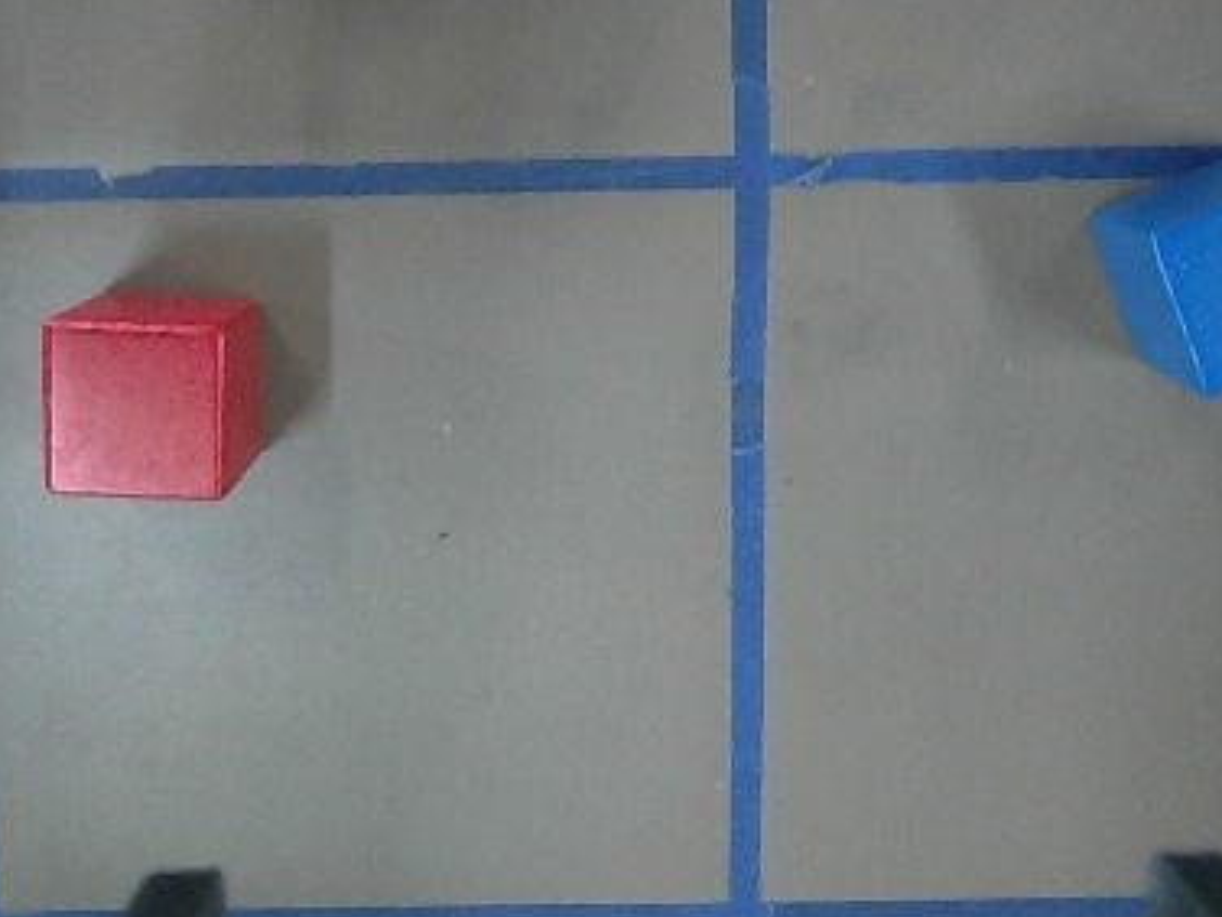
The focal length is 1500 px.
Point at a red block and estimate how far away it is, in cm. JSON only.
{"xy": [151, 375], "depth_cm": 39.7}
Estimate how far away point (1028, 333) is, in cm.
44.6
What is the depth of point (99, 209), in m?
0.442
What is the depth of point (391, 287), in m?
0.445
